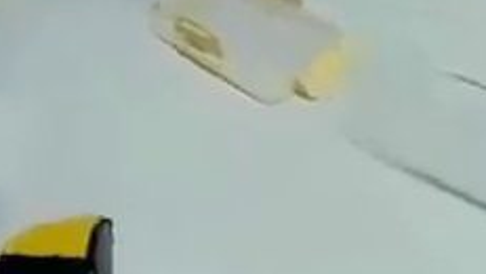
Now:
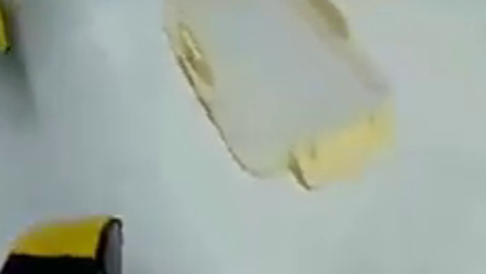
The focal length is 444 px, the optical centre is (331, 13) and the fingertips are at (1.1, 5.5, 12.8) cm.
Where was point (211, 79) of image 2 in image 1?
[218, 50]
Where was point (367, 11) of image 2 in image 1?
out of view
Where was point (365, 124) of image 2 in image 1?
[335, 55]
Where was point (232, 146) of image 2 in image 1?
[248, 91]
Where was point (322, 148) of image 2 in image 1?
[313, 73]
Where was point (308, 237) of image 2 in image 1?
[326, 128]
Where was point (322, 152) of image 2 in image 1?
[315, 76]
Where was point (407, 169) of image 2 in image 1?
[375, 73]
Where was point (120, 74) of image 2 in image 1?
[138, 73]
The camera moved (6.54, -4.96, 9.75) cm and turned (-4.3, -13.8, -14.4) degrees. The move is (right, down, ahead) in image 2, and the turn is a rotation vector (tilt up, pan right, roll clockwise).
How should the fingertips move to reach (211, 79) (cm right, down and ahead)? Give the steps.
In image 1: (218, 50)
Lens distortion: small
With the camera's turn undone = (218, 50) rotated by (4.3, 13.8, 14.4) degrees = (325, 1)
Disparity in x = 325 − 211 = 114 px
Pixels from centre = 325 − 331 = -6 px
Depth = (focal length × move right − pixels from centre × move ahead) ÷ disparity = (444 × 6.54 − (-6) × 9.75) ÷ 114 = (2903.76 − (-58.5)) ÷ 114 = 2962.26 ÷ 114 = 26.0 cm
Right of the camera ≈ -7.3 cm
Down from the camera ≈ 4.0 cm
From the fingertips = (right, down, depth) − fingertips = (-7.3, 4.0, 26.0) − (1.1, 5.5, 12.8) = (-8.4, -1.5, 13.2) cm
Is that point where the fingertips would close? no
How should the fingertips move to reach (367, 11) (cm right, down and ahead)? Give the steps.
In image 1: out of view, so can't triangulate
Depth ≈ 36.0 cm
Right of the camera = (x − centre x) × depth ÷ focal length = (367 − 331) × 36.0 ÷ 444 = 2.9 cm
Down from the camera = (y − centre y) × depth ÷ focal length = (11 − 13) × 36.0 ÷ 444 = -0.2 cm
From the fingertips = (right, down, depth) − fingertips = (2.9, -0.2, 36.0) − (1.1, 5.5, 12.8) = (1.8, -5.7, 23.2) cm
Is that point where the fingertips would close? no
